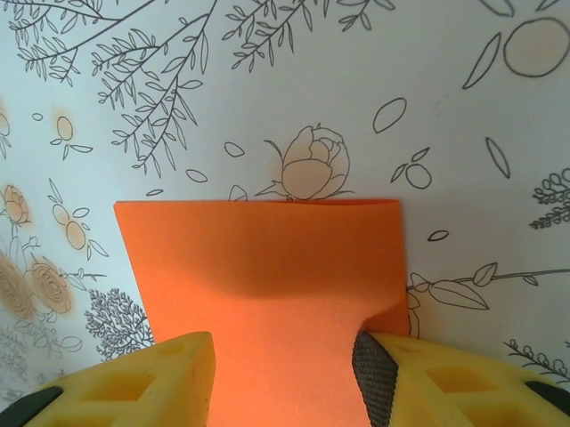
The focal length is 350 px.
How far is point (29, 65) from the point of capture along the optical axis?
11.6 centimetres

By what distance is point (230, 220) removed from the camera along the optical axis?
9.8cm

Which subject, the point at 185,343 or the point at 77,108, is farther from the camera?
the point at 77,108

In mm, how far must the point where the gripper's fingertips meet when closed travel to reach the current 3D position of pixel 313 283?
18

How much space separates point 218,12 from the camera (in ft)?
0.26

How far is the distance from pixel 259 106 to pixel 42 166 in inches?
3.92

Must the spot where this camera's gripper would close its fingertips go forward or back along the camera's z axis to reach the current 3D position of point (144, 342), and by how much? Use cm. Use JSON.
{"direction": "forward", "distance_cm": 4.4}

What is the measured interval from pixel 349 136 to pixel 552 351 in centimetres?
6.1

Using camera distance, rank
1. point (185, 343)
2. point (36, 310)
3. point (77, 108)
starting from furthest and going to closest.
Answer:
point (36, 310) > point (77, 108) > point (185, 343)

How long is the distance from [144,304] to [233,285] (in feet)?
0.15

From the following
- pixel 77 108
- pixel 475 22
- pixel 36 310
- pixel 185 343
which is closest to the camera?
pixel 475 22

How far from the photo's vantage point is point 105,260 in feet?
0.43

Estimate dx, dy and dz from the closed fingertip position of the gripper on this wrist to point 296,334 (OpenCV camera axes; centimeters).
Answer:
(0.1, -0.1, 0.6)

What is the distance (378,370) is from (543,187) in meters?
0.05

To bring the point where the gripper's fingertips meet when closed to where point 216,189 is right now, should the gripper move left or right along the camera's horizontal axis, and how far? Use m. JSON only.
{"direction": "left", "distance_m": 0.021}

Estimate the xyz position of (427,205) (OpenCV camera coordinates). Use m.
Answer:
(0.029, -0.002, 0.073)

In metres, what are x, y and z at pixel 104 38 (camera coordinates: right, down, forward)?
(-0.052, -0.050, 0.098)

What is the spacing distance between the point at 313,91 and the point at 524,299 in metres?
0.06

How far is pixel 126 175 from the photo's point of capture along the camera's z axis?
11.1 centimetres

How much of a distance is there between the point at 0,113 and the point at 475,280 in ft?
0.56

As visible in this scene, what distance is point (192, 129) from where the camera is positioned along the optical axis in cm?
9.4

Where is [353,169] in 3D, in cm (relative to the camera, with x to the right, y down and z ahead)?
(1.5, -1.0, 7.8)

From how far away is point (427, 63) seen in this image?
2.55 inches

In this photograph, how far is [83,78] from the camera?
10.6cm

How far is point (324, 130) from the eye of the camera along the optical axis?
0.08 meters

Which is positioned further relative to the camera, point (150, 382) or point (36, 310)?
point (36, 310)
